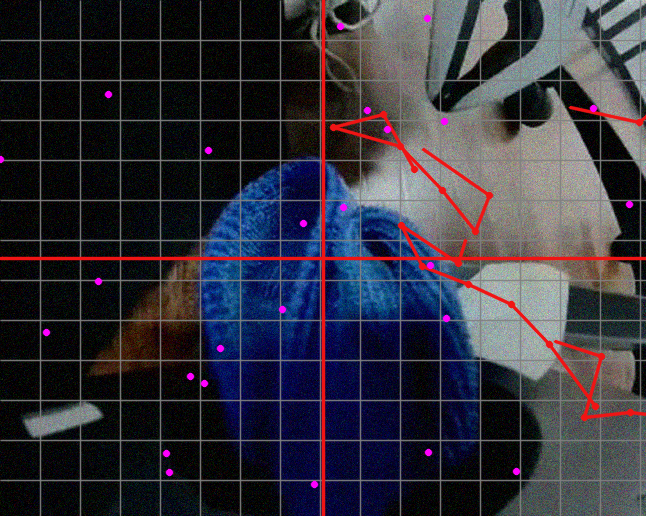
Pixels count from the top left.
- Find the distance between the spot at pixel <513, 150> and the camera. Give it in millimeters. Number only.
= 285
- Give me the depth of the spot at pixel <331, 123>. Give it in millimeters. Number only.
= 201
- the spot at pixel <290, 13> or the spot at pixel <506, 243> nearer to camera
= spot at pixel <290, 13>
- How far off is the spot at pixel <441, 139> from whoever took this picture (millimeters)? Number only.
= 240
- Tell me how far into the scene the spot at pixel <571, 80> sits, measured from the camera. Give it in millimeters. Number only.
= 204
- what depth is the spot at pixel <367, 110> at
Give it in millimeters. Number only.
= 214
